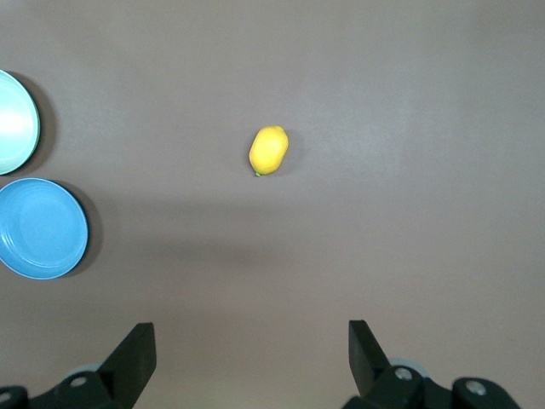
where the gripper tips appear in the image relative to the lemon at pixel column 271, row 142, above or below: below
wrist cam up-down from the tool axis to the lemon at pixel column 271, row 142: up by 0.118 meters
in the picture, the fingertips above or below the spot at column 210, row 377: above
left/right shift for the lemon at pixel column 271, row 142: right by 0.009 meters
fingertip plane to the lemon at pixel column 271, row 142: 0.386 meters
